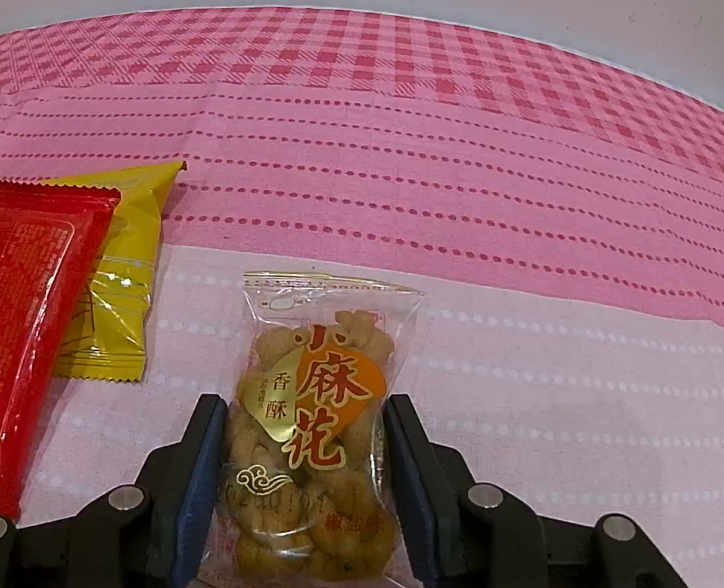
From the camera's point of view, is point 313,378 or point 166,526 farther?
point 313,378

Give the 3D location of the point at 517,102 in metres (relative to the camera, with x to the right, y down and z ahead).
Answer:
(0.100, -0.118, 0.263)

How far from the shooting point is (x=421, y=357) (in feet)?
0.474

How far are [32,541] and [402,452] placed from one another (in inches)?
2.92

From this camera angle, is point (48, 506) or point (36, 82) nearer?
point (48, 506)

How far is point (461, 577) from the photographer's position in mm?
65

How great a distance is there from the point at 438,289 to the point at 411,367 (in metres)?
0.034

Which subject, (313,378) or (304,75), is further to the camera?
(304,75)

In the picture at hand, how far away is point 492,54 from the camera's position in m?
0.314

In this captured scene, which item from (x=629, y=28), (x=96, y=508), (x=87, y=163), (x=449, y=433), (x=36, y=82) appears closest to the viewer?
(x=96, y=508)

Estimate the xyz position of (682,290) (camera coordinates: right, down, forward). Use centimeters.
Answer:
(14.8, -0.1, 17.7)

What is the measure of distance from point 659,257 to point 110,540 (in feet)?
0.755

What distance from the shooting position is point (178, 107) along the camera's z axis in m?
0.231

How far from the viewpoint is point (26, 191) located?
0.432 feet

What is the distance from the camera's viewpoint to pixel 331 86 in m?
0.251

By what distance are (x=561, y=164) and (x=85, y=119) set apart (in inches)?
10.47

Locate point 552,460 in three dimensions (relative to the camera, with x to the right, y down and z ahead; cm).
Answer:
(5.8, 4.9, 12.6)

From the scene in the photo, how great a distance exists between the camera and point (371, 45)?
0.300 metres

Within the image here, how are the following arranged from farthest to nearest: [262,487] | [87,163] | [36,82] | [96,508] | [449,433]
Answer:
[36,82], [87,163], [449,433], [262,487], [96,508]

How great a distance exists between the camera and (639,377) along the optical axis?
0.481ft

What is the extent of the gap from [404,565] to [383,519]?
0.042 feet

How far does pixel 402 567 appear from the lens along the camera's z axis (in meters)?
0.091

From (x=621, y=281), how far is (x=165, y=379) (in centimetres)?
17.8
